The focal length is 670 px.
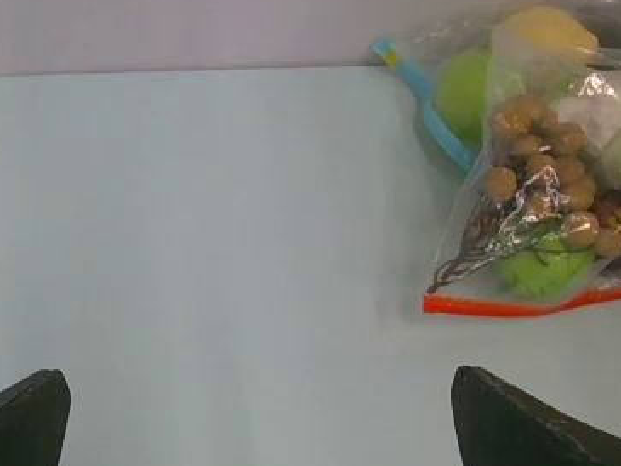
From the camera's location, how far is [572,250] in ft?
1.576

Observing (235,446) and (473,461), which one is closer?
(473,461)

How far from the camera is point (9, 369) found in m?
0.452

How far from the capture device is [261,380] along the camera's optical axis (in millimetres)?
470

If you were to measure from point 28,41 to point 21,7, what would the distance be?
3.6 centimetres

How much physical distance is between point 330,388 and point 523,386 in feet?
0.472

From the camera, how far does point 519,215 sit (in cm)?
48.1

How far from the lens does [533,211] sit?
1.577 feet

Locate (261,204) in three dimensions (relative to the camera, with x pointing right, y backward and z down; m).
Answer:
(-0.042, -0.558, -0.024)

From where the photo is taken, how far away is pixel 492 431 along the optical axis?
0.416ft

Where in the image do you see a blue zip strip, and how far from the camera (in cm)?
[446,136], 57.9 cm

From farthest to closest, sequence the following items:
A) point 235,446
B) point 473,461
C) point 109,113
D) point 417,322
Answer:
point 109,113, point 417,322, point 235,446, point 473,461

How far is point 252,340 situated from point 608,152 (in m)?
0.293

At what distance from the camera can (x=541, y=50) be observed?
22.61 inches

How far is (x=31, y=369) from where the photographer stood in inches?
17.88

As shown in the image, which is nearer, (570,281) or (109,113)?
(570,281)

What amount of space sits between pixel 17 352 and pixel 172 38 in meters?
0.308

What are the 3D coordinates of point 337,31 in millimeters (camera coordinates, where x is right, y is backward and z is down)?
(23, -630, -183)
